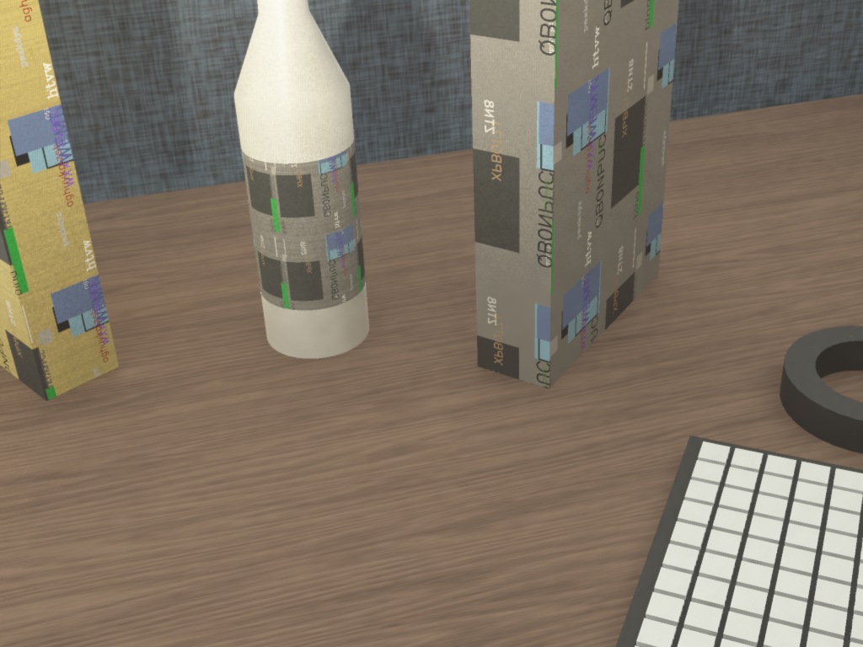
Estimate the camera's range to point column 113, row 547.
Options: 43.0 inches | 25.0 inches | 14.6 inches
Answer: 25.0 inches
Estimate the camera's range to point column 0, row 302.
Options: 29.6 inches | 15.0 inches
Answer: 29.6 inches
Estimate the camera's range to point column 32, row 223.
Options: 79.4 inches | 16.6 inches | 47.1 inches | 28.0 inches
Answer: 28.0 inches
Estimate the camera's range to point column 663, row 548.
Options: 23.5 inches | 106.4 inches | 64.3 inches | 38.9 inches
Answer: 23.5 inches
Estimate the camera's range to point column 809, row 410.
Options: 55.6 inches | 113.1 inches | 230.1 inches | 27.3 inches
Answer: 27.3 inches
